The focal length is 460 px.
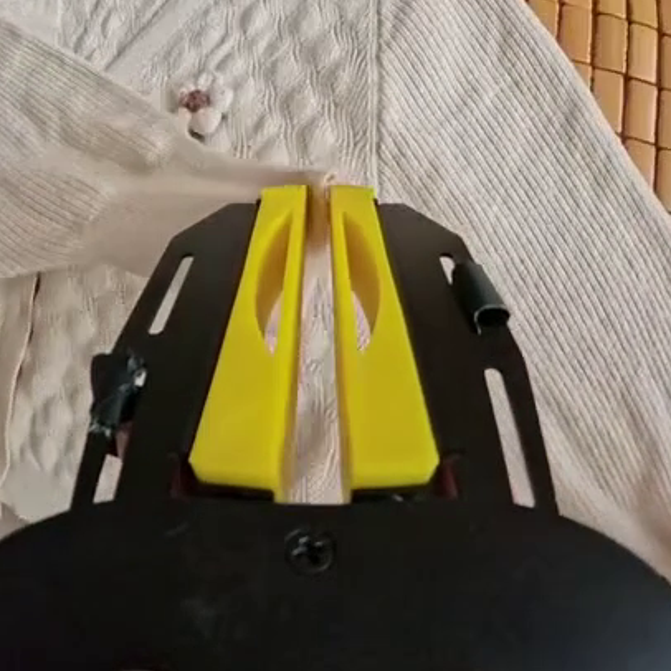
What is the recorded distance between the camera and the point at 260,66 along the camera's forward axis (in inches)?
10.35

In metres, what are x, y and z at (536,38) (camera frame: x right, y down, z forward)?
(0.131, -0.176, 0.234)

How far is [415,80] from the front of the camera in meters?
0.247

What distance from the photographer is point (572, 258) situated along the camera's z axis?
259 mm

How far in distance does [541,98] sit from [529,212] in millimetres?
73

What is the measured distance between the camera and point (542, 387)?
27.5 cm

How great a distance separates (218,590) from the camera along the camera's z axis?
0.168 feet

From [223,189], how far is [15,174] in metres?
0.176

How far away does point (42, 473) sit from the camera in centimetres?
32.6

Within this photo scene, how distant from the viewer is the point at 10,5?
272mm

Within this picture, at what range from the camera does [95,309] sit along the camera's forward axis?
0.973 feet

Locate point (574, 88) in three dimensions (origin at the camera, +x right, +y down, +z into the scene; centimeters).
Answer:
(15.3, -14.3, 23.9)

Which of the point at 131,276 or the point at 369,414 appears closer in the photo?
the point at 369,414

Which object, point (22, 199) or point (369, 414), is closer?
point (369, 414)

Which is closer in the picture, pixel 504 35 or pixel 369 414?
pixel 369 414

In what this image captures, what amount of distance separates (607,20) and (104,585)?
368mm

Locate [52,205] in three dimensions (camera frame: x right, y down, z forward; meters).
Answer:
(-0.202, -0.080, 0.285)

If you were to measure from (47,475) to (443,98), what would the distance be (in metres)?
0.394

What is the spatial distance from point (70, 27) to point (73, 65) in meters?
0.049

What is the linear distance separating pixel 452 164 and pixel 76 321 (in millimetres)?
270

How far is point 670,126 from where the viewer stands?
9.60 inches
